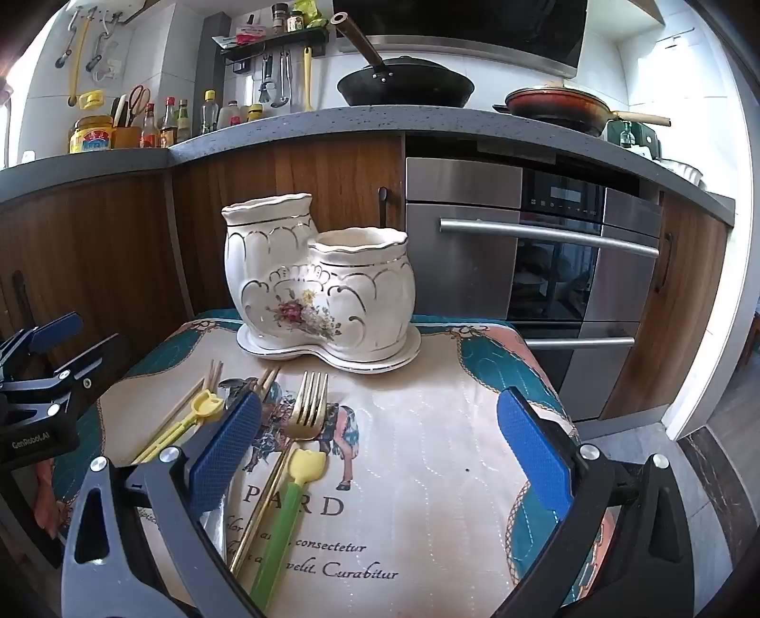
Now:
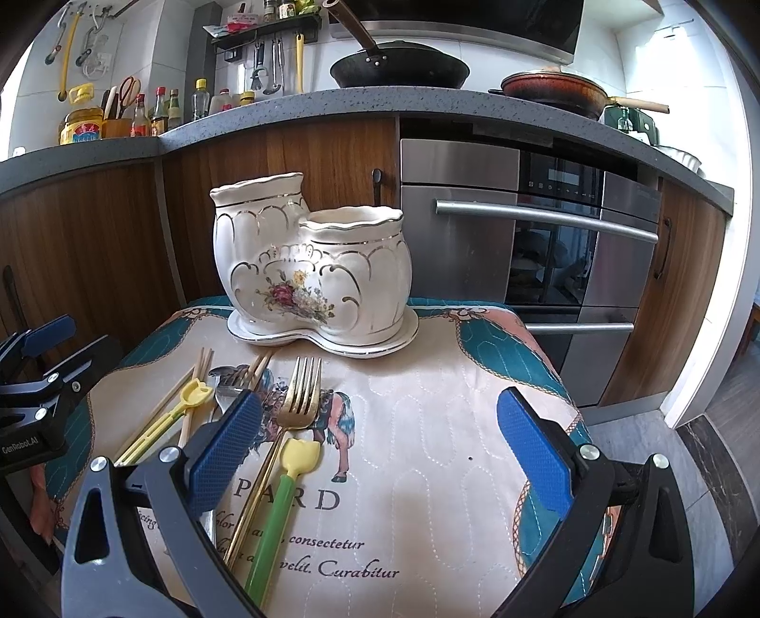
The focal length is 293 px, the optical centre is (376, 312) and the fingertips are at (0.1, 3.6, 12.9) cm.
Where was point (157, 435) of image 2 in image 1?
[169, 443]
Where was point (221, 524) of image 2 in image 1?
[230, 527]
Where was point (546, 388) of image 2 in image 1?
[542, 404]
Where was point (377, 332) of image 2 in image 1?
[381, 349]
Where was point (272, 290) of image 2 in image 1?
[282, 307]
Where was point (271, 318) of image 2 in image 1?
[280, 334]
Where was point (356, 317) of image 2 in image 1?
[361, 335]
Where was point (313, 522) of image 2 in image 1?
[318, 527]
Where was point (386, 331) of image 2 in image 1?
[390, 348]
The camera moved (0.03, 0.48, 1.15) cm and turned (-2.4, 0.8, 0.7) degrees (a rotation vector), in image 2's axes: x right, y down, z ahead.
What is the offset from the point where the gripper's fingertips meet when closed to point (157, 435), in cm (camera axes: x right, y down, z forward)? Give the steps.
In image 1: (169, 443)
Lens distortion: too large to triangulate
Depth by eye: about 14.6 cm
Right of the camera: about -15.0 cm
Down from the camera: about 8.5 cm
Offset = (right, down, depth) - fingertips = (-15.0, 8.5, 14.6) - (0.1, 3.6, 12.9) = (-15.1, 4.9, 1.7) cm
Would closing now pinch that exact spot? no
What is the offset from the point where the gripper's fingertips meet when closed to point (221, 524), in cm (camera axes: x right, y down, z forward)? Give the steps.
In image 1: (230, 527)
Lens distortion: too large to triangulate
Depth by eye: about 10.9 cm
Right of the camera: about -8.3 cm
Down from the camera: about 11.4 cm
Offset = (right, down, depth) - fingertips = (-8.3, 11.4, 10.9) - (0.1, 3.6, 12.9) = (-8.4, 7.8, -2.0) cm
Would closing now pinch that exact spot? no
